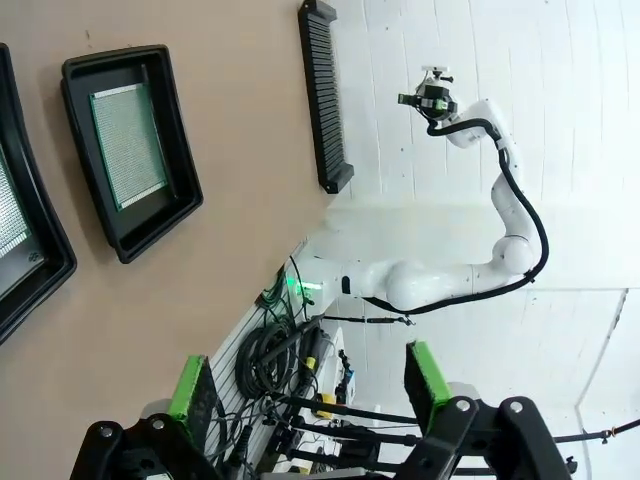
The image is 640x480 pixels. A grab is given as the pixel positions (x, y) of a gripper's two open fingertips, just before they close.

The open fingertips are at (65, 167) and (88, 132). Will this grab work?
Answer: No

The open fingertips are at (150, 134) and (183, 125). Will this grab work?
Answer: Yes

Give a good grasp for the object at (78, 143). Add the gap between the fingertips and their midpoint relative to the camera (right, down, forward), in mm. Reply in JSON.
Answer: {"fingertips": [[59, 155], [93, 142]], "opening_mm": 40, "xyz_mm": [-207, -82, 255]}

